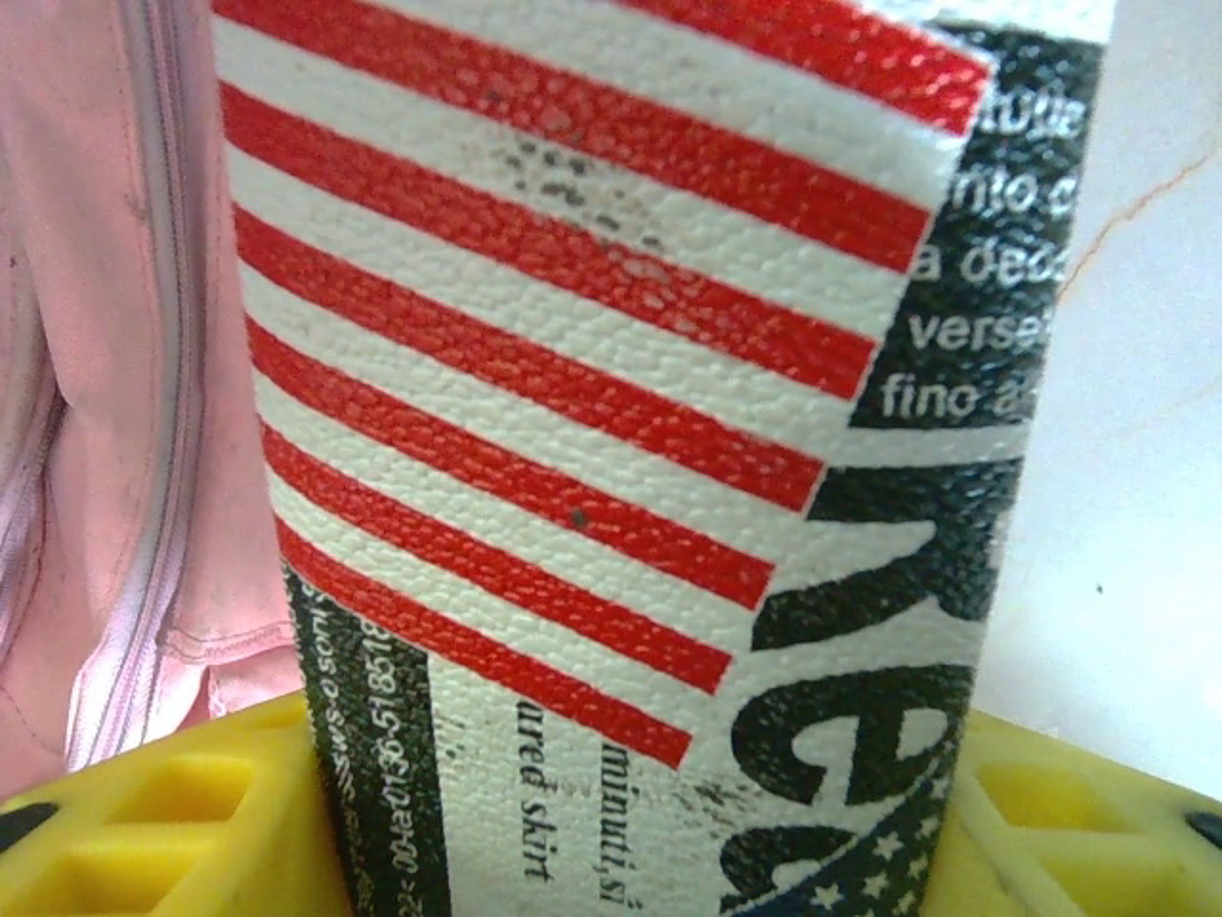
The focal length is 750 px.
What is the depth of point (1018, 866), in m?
0.056
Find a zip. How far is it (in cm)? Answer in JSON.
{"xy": [117, 686], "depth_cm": 17.7}
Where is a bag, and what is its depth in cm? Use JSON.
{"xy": [117, 319], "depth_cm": 15.3}
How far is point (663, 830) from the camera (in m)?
0.065
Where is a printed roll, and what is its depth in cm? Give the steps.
Position in the image: (642, 472)
Edge pixels: (268, 458), (1020, 458)
Apparent size = 1020 - 268 = 752 px
Real size ≈ 5.9 cm
Depth = focal length × real size / apparent size = 750 × 5.9 / 752 = 5.9 cm
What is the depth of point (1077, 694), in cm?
16.5
